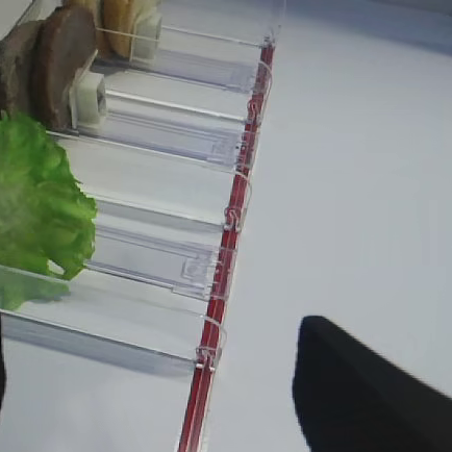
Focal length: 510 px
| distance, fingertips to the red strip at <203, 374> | 19 centimeters |
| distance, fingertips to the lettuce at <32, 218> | 18 centimeters |
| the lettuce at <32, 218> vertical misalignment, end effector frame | 3 centimeters down |
